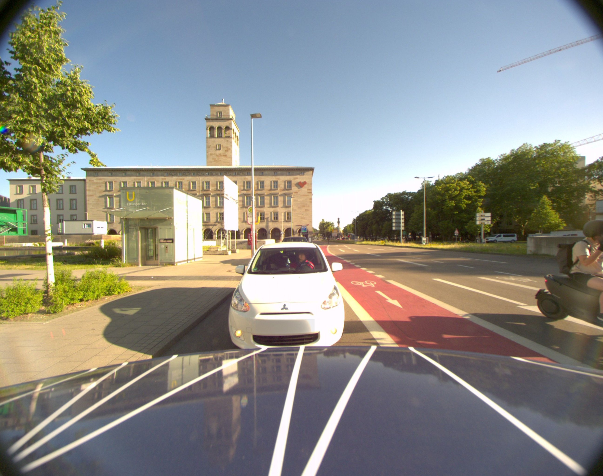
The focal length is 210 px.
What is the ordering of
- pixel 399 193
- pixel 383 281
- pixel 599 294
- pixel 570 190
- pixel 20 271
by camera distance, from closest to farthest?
pixel 599 294 → pixel 383 281 → pixel 20 271 → pixel 570 190 → pixel 399 193

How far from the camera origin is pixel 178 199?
11.8m

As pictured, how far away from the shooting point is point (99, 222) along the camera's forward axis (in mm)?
45327

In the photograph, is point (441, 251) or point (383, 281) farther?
point (441, 251)

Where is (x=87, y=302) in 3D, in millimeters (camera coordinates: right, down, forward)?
(-4961, 1431, 4878)

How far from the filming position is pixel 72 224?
44228mm

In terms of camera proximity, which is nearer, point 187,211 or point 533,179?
point 187,211

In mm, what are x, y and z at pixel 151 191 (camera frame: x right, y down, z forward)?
(-8013, -2571, 11234)

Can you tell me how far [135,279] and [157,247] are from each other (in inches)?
135

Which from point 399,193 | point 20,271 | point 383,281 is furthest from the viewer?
point 399,193

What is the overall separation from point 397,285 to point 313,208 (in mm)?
50160

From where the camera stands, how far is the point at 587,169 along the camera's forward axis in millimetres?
51043

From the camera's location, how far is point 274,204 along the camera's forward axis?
61.7 meters

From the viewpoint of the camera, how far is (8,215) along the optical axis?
45.7m

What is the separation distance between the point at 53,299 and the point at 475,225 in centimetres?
4684

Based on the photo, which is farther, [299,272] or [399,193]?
[399,193]

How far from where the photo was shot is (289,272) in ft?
14.4

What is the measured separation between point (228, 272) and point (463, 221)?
2706 inches

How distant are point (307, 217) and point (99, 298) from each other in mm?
51846

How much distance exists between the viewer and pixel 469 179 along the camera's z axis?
56.7 meters

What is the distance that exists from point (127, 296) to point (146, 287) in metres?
1.01

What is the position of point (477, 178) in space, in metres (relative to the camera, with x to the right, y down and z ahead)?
(52.21, -18.44, 63.31)

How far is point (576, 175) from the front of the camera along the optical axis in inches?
2091
